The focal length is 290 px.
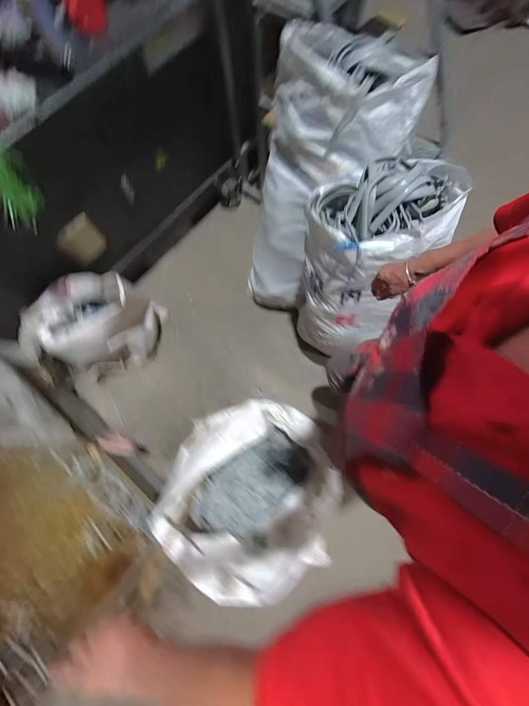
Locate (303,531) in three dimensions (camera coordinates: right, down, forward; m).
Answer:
(0.115, 0.526, 0.869)

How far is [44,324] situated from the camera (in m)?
1.17

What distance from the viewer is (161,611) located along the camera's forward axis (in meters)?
1.06

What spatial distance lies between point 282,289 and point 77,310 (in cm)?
85.4

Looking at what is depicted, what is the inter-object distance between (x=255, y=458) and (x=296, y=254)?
75.9 centimetres

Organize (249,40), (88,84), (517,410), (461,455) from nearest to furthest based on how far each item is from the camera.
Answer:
(517,410) → (461,455) → (88,84) → (249,40)

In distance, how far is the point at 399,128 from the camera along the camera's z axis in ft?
2.61

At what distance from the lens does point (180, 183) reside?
1477mm

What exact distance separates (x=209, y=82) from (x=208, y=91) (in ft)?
0.23

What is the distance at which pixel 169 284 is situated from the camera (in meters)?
1.49

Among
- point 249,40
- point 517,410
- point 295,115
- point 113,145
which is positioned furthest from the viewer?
point 113,145

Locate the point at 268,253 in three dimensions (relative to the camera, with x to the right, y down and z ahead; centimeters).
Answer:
(1.5, -40.2, 118.4)

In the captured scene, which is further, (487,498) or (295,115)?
(295,115)

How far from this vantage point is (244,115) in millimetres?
1370

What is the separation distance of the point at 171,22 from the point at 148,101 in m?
0.29

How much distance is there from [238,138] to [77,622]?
216.0 cm

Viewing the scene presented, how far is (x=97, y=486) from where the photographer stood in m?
1.15

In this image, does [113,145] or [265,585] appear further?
[113,145]

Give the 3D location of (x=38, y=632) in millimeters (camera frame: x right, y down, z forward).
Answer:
(-773, 956, 1007)

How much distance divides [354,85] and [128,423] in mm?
1343

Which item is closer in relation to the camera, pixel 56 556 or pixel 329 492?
pixel 329 492

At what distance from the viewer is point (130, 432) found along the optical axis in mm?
1239

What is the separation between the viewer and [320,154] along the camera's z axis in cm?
84.6
